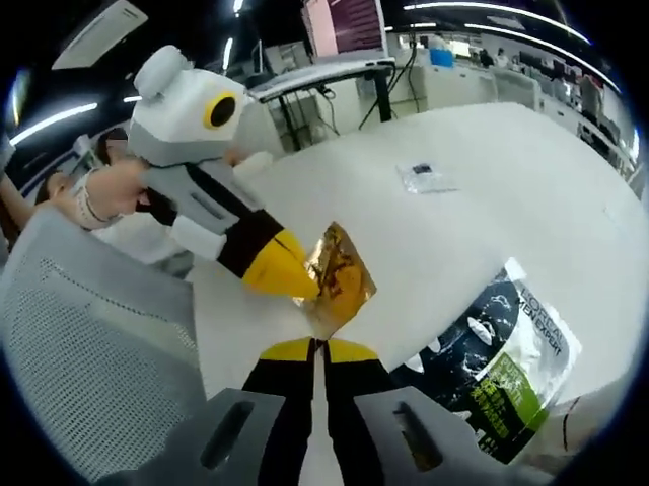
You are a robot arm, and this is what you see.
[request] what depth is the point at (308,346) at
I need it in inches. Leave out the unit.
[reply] 4.0
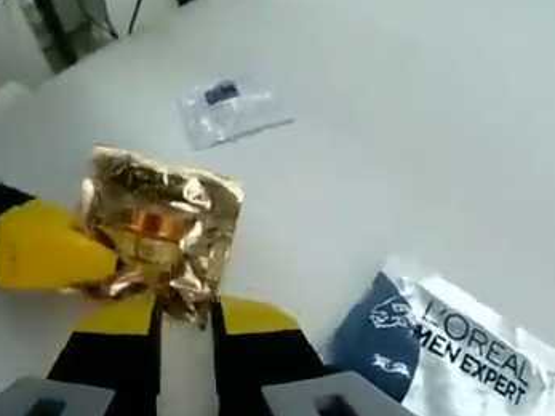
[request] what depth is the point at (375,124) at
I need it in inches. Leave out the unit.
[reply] 7.6
